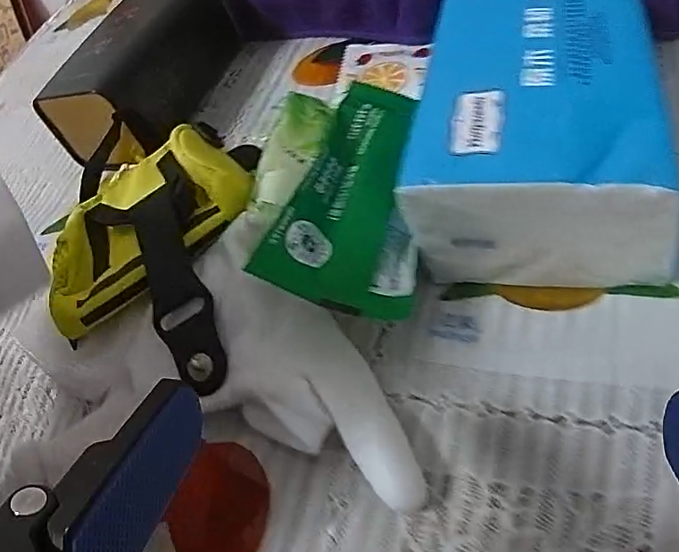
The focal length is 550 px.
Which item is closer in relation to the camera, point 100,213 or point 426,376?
point 426,376

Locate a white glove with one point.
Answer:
(331, 408)

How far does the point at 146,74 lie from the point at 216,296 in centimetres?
14.7

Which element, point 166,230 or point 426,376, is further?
point 166,230

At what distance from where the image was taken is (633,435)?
0.489 feet

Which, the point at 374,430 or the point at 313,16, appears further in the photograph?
the point at 313,16

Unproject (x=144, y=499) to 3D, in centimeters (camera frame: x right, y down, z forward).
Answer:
(-3.7, 4.1, 9.0)

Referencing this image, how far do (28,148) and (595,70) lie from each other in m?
0.402

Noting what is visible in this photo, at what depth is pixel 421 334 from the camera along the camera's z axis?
193mm

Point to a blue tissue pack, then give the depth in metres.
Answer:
(543,112), 0.155 metres

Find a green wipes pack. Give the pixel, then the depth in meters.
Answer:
(331,211), 0.198 meters

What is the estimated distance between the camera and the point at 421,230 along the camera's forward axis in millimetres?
178

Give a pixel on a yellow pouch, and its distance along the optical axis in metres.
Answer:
(153, 221), 0.224 metres

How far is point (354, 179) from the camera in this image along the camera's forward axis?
0.683ft

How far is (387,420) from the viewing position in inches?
6.71

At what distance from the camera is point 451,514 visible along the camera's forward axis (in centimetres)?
15.7

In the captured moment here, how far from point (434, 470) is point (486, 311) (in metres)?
0.059

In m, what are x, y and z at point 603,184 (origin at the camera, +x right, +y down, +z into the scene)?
(0.073, -0.025, 0.139)

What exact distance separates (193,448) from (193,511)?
9.1cm

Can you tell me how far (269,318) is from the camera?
195 millimetres

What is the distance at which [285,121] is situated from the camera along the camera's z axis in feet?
0.723
